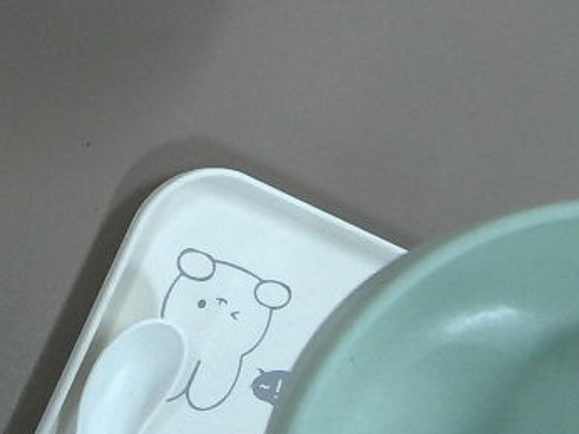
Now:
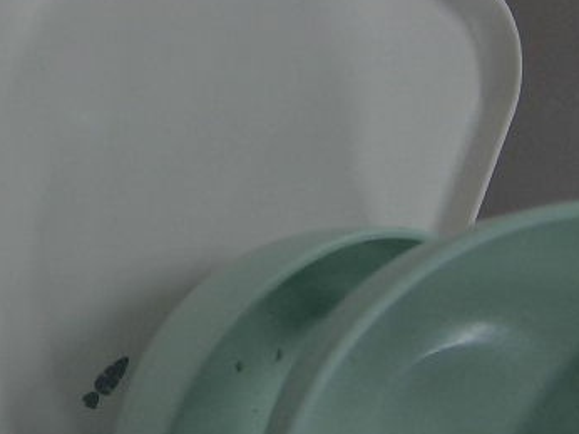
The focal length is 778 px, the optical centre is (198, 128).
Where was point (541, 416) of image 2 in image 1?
out of view
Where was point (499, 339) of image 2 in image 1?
out of view
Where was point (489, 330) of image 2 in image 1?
out of view
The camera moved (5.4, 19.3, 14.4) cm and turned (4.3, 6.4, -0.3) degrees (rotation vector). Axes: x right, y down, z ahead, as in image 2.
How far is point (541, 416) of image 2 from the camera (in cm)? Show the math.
In image 1: out of view, so can't triangulate
Depth ≈ 20.7 cm
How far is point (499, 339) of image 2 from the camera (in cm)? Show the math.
In image 1: out of view, so can't triangulate
Depth ≈ 20.3 cm
